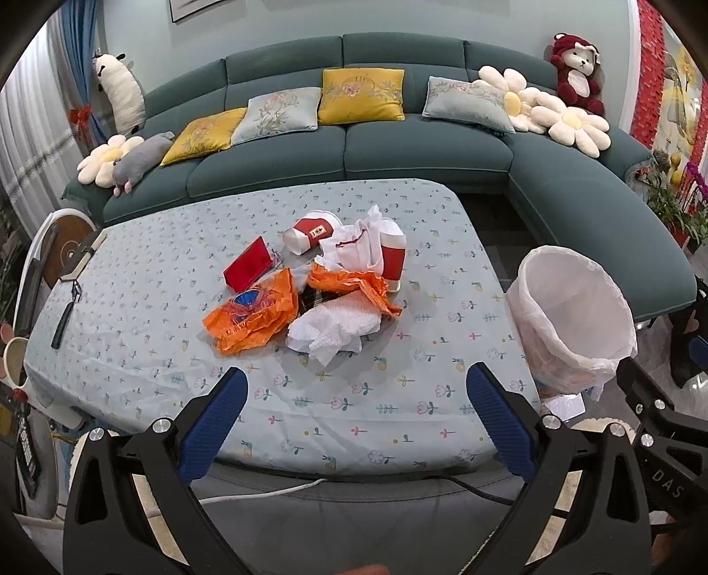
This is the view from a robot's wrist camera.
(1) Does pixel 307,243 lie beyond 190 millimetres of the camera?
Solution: yes
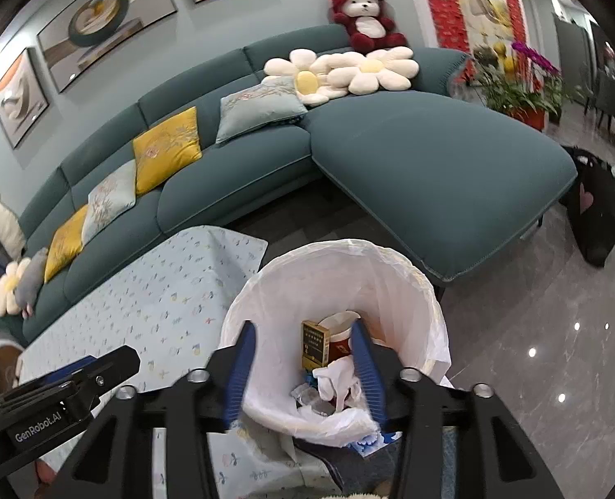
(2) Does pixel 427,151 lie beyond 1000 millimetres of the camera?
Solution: no
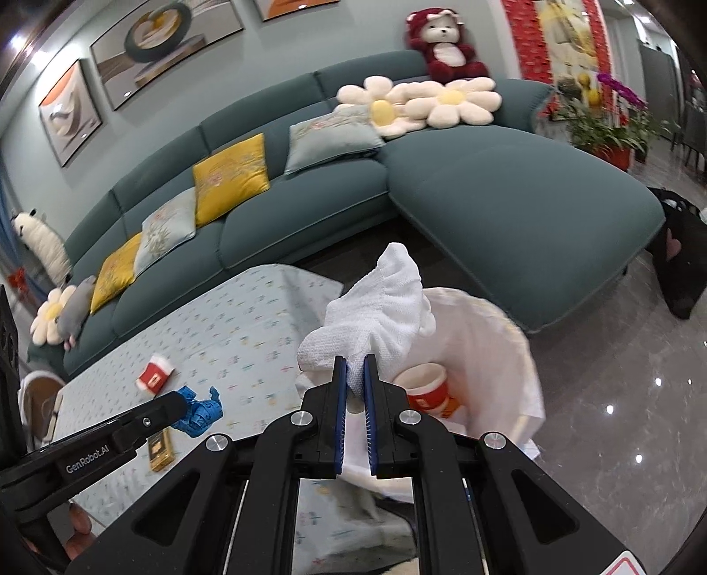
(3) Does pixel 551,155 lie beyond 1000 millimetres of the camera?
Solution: no
